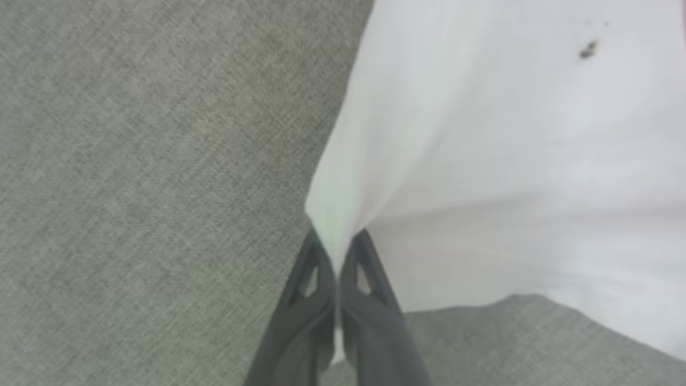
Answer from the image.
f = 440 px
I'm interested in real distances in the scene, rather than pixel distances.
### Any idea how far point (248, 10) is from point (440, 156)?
68 mm

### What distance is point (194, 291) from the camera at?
133 mm

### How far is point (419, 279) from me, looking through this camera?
126 mm

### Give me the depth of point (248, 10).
124 mm

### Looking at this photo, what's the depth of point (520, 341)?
123 mm

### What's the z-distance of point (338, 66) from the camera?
122 mm

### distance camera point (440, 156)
119 mm

